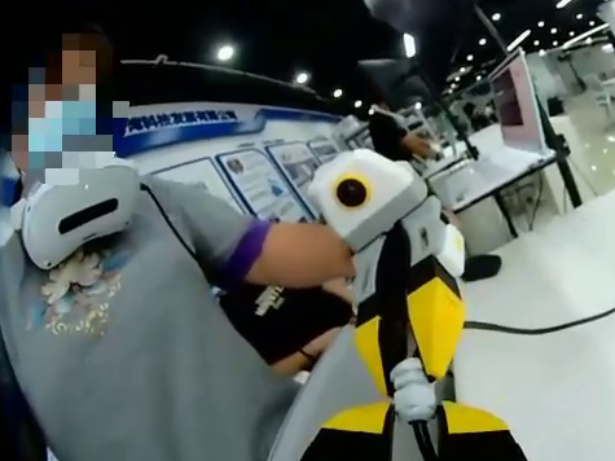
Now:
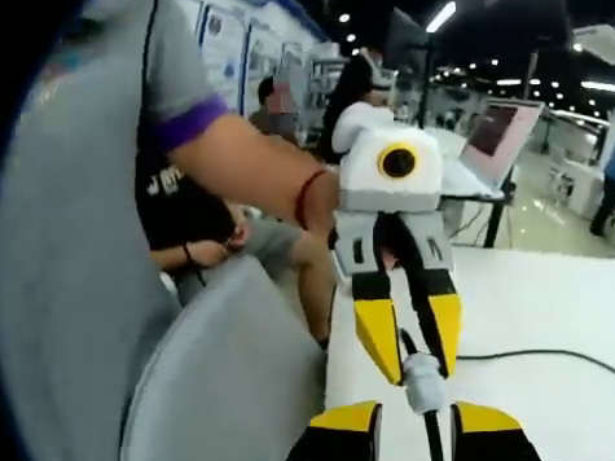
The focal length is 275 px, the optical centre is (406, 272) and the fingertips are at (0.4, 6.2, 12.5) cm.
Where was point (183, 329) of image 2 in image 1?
[299, 406]
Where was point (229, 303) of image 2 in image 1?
[335, 372]
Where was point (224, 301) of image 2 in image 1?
[330, 372]
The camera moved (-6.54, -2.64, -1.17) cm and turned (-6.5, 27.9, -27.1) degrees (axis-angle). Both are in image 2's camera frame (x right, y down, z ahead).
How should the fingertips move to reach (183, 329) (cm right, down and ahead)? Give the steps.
Match in image 1: (299, 406)
Lens distortion: too large to triangulate
Depth: about 18.7 cm
Right of the camera: about -20.6 cm
Down from the camera: about 5.2 cm
From the fingertips = (right, down, depth) - fingertips = (-20.6, 5.2, 18.7) - (0.4, 6.2, 12.5) = (-21.0, -1.0, 6.2) cm
Between the fingers? no
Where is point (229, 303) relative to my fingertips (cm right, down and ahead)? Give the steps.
Match in image 1: (335, 372)
Lens distortion: too large to triangulate
Depth: about 24.4 cm
Right of the camera: about -18.6 cm
Down from the camera: about 3.2 cm
From the fingertips = (right, down, depth) - fingertips = (-18.6, 3.2, 24.4) - (0.4, 6.2, 12.5) = (-19.0, -3.0, 11.9) cm
Between the fingers? no
